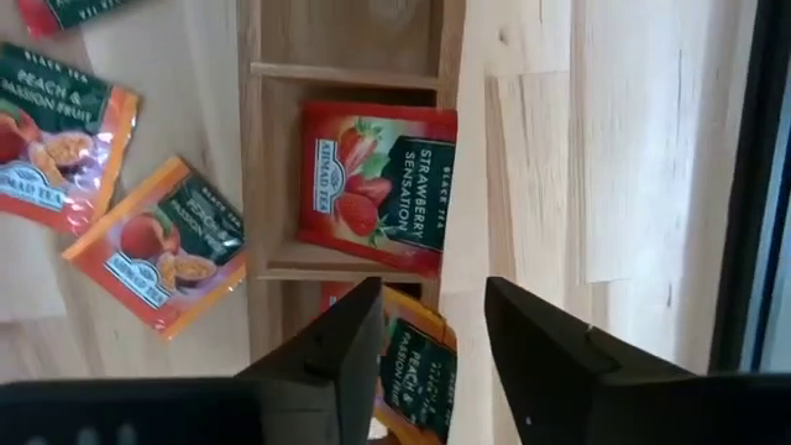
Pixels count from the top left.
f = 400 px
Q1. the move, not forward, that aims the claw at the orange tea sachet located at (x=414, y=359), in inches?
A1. You'd go 0.2 in left and 2.1 in down.

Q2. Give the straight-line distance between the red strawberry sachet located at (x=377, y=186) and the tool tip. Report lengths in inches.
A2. Close to 2.7 in.

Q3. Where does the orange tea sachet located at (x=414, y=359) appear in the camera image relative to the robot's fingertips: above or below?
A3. In the camera image, the orange tea sachet located at (x=414, y=359) is below the robot's fingertips.

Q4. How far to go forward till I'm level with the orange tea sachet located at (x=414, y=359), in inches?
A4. Looks like 1.5 in.

